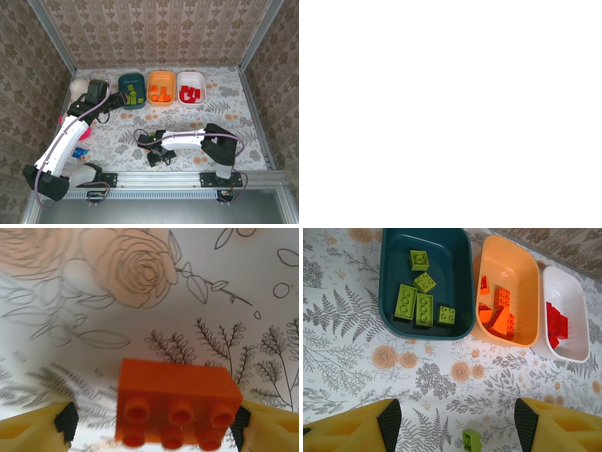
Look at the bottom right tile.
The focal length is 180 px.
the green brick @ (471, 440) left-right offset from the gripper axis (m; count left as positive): -0.028
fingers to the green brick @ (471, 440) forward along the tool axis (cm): 13.9
